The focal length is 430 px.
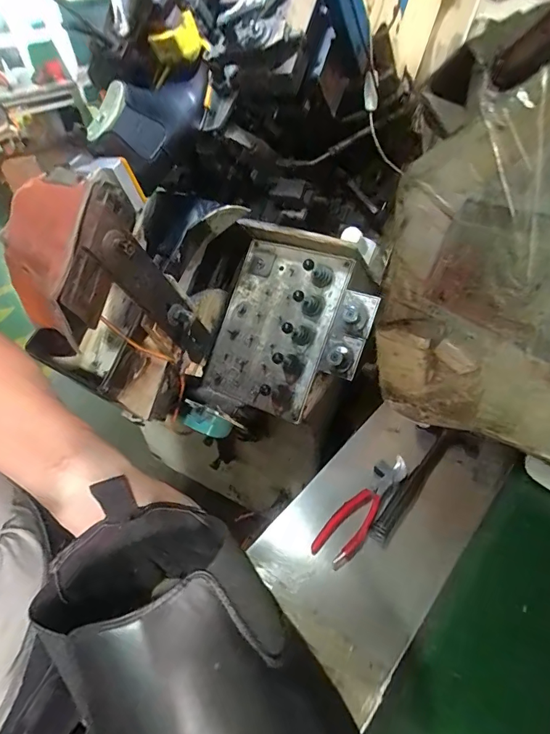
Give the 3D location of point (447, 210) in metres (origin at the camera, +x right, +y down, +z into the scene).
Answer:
(0.079, -0.072, 0.198)

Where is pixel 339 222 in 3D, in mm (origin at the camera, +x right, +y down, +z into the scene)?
(151, -339, 1012)

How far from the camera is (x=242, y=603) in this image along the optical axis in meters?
0.241

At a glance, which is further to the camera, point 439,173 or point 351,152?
point 351,152

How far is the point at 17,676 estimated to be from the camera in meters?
0.322

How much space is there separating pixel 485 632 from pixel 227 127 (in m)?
0.878

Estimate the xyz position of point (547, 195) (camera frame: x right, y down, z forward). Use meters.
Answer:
(0.108, -0.068, 0.170)

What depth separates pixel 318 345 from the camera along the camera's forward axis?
0.845 meters

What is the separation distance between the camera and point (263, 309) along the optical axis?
2.985 feet

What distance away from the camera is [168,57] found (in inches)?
29.64

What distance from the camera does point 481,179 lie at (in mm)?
183

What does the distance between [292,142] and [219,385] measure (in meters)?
0.500

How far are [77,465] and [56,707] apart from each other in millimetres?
232

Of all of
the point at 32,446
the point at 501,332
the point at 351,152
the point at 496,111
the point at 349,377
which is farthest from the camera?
the point at 351,152

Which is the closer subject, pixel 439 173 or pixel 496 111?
pixel 496 111

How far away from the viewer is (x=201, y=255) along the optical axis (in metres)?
0.864

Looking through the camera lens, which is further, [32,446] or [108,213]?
[108,213]

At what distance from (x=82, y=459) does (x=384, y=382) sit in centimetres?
22.8

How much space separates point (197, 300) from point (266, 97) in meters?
0.379

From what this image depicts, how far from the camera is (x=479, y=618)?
52.7 cm

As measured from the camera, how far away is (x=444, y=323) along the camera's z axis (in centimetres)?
23.9

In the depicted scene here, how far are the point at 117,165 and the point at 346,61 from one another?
424mm

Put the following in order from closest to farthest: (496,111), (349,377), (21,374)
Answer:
1. (496,111)
2. (21,374)
3. (349,377)
